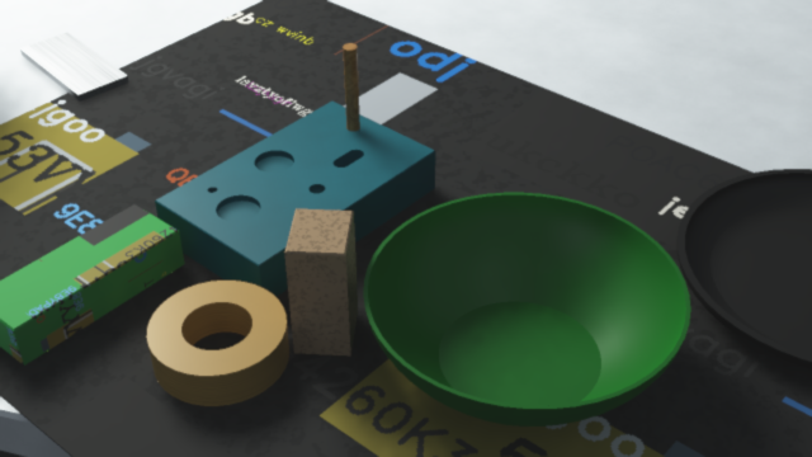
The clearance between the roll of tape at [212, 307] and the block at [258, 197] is 0.7cm.
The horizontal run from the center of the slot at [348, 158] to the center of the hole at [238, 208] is 7.0cm.
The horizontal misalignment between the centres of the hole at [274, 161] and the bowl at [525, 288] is 17.5cm.
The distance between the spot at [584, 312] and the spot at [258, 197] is 17.5cm.
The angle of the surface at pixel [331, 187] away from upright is 89 deg.
